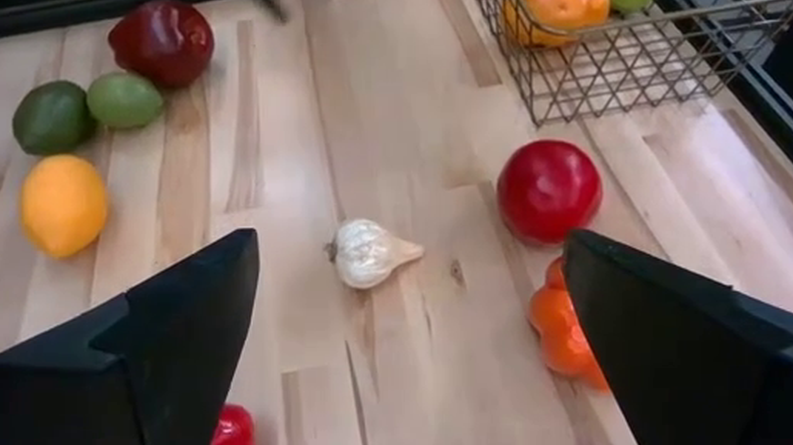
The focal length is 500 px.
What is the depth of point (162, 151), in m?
0.425
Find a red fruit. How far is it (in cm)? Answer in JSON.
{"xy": [548, 188], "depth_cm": 31.9}
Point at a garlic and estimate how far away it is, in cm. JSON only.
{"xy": [370, 251], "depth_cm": 31.9}
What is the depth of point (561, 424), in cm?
28.7
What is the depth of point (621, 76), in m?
0.441
